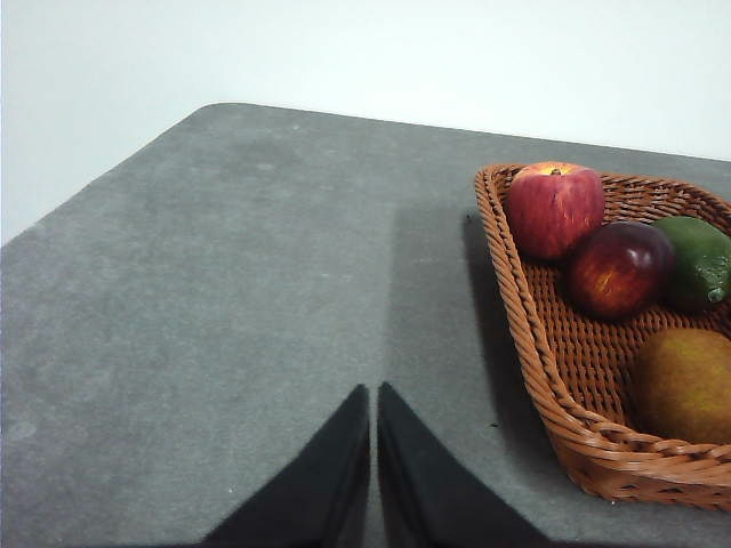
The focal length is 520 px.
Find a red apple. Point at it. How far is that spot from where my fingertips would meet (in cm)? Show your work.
Where the fingertips would meet: at (378, 399), depth: about 12.3 cm
Red apple: at (556, 208), depth: about 35.8 cm
Forward = object depth - fingertip depth = 35.8 - 12.3 = 23.5 cm
Right of the fingertips: about 12.4 cm
Down from the fingertips: about -7.5 cm
Straight-line distance = sqrt(forward^2 + right^2 + down^2) = sqrt(23.5^2 + 12.4^2 + (-7.5)^2) = 27.6 cm
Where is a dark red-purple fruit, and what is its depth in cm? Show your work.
Pixel: (619, 268)
Edge pixels: (592, 233), (647, 305)
Span in pixels = sqrt((647 - 592)^2 + (305 - 233)^2) = 91 px
Physical span: about 5.5 cm
Depth = focal length * physical span / span in pixels = 520 * 5.5 / 91 = 31.4 cm
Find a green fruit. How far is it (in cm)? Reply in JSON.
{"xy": [699, 260], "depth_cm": 33.2}
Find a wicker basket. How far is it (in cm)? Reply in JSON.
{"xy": [537, 378], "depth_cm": 21.6}
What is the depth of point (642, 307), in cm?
32.4
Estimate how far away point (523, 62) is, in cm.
65.8
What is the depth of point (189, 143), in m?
0.58
